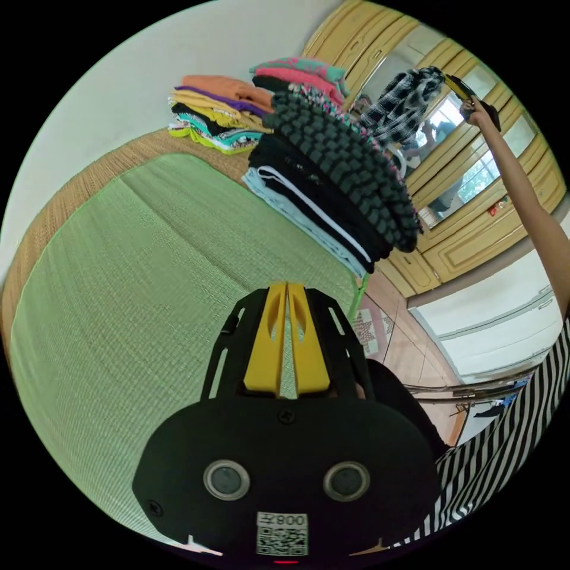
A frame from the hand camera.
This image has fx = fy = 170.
What's the camera depth reading for the point at (200, 417)?
a: 4.3 cm b: 3.1 cm
a

Compare the depth of the point at (363, 431) and the point at (236, 357). Which is farther?
a: the point at (363, 431) b: the point at (236, 357)
b

is the camera less than 20 cm away from the point at (310, 333)
a: Yes b: No
a

Estimate the distance between the camera and the point at (346, 370).
a: 6.6 cm b: 10.8 cm
a

What's the distance to the point at (334, 376) from the camera position?
a: 4.0 cm b: 6.4 cm
b

Is the point at (310, 377) less than 4 cm from the camera?
a: Yes b: No
b

